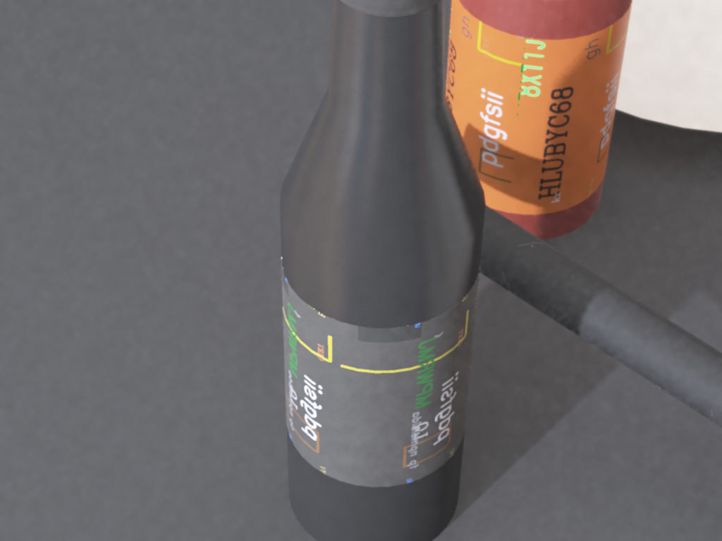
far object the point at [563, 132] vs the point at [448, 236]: the point at [563, 132]
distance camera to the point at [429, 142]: 44 cm
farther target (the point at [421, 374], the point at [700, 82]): the point at [700, 82]
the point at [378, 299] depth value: 46 cm
